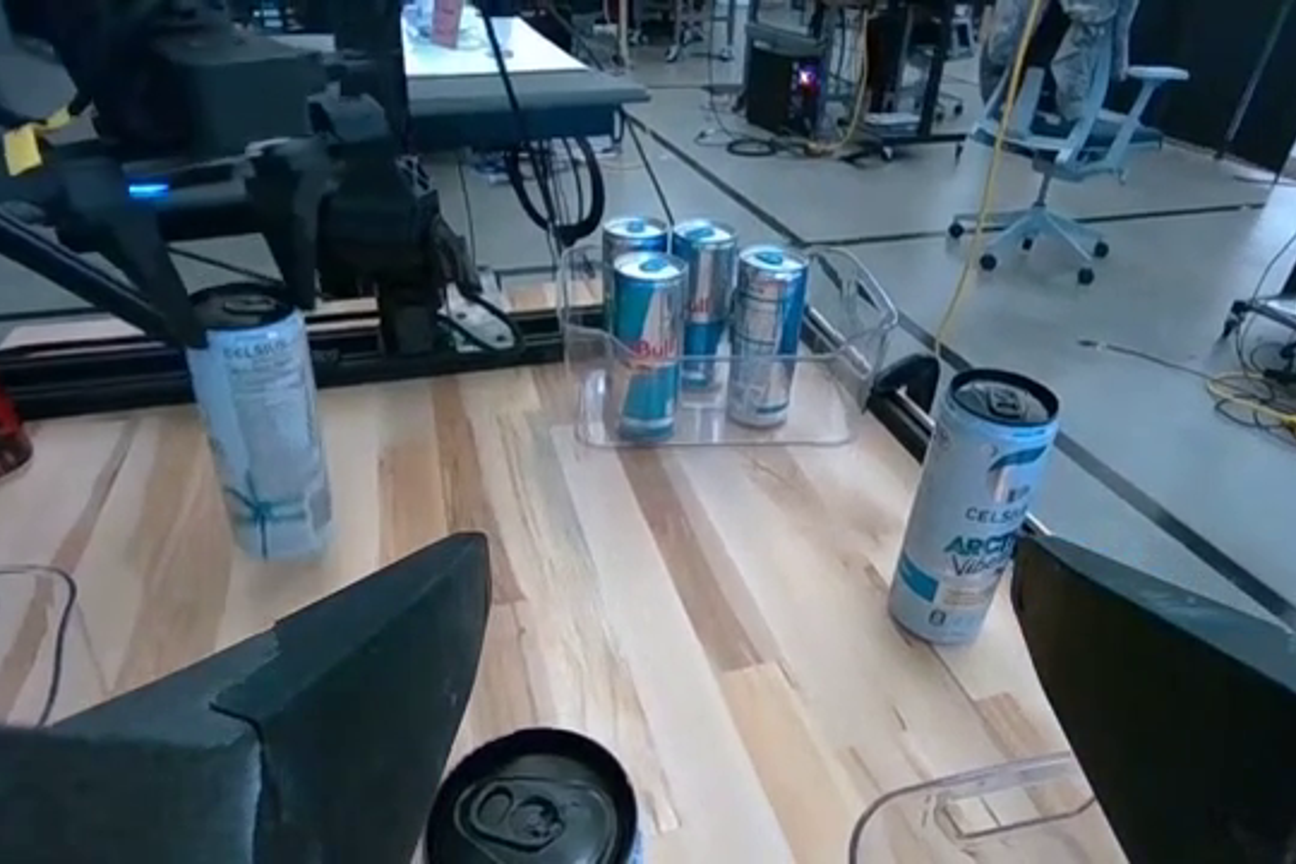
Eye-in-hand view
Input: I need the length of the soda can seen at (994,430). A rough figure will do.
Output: It comes to about 0.16 metres.
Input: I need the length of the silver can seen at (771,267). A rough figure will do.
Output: It comes to about 0.14 metres.
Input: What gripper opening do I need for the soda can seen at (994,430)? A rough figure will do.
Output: 0.05 metres, roughly.
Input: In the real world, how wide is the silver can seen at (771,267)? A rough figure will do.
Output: It's about 0.05 metres across.
